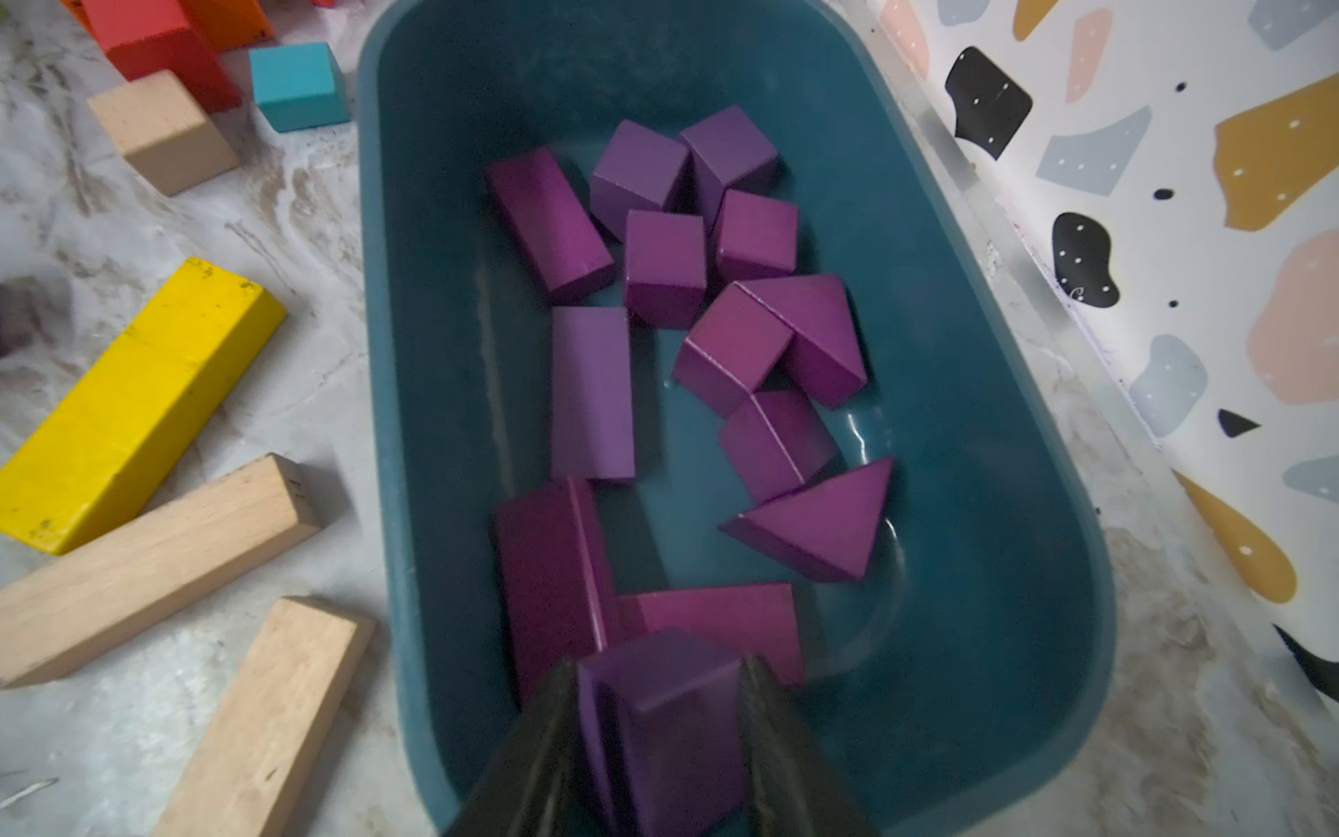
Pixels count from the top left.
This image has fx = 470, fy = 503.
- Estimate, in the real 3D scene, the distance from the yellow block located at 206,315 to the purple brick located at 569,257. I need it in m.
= 0.121
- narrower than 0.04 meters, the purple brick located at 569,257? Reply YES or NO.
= YES
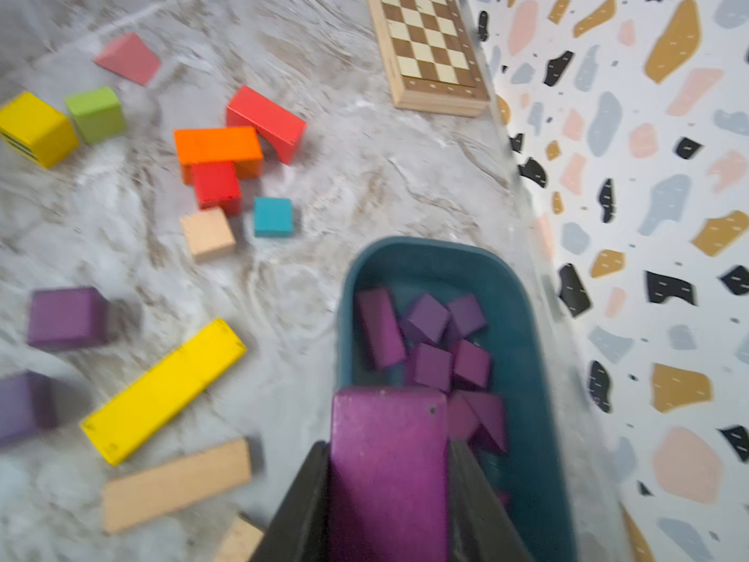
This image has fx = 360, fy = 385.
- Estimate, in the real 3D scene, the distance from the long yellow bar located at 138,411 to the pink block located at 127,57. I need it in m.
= 0.254
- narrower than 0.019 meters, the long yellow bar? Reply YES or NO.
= NO
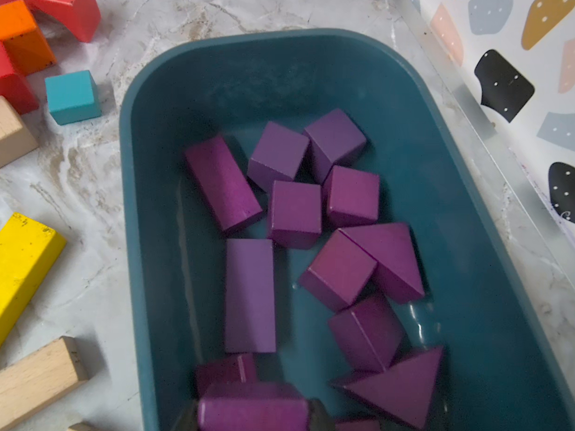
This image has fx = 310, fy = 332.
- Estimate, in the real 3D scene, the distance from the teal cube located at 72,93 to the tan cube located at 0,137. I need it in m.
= 0.052
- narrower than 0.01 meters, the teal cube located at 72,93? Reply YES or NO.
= NO
